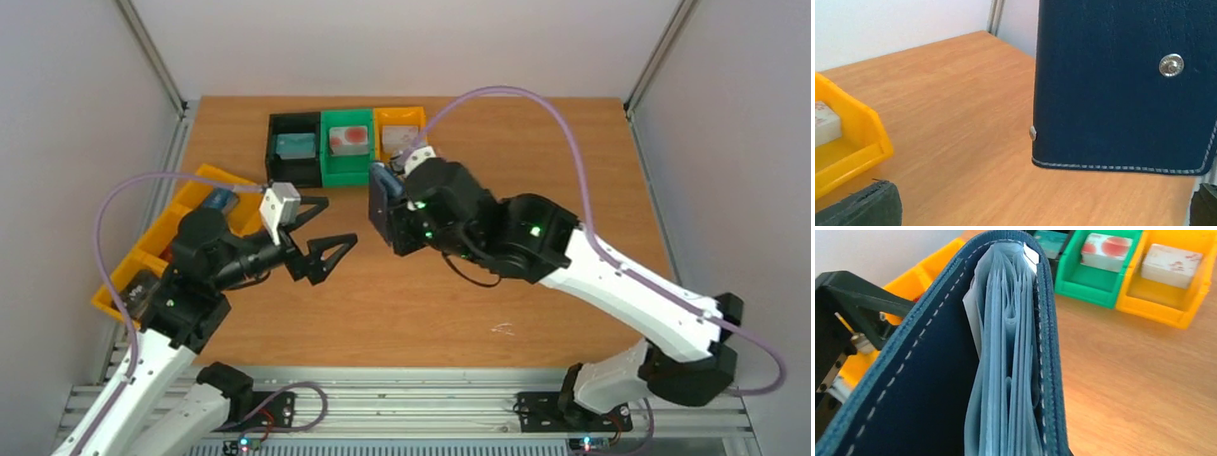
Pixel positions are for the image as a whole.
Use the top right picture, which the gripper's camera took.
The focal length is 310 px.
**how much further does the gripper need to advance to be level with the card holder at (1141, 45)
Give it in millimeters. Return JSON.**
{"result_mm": 40}

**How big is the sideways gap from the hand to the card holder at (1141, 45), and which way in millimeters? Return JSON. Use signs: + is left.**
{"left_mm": -35}

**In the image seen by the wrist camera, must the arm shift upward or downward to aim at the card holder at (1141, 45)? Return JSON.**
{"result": "up"}

